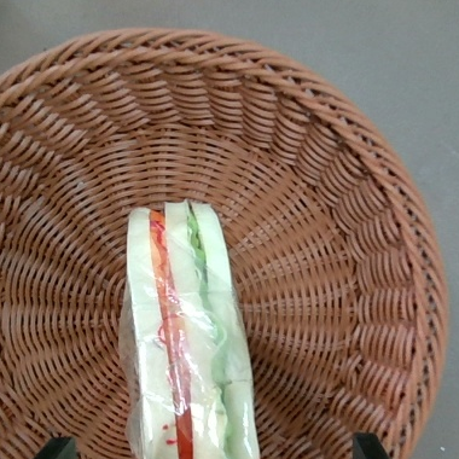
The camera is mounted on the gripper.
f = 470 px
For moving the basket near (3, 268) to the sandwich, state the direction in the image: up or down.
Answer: down
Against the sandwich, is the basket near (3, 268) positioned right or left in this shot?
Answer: left
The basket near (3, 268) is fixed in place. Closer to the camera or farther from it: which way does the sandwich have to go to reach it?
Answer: farther
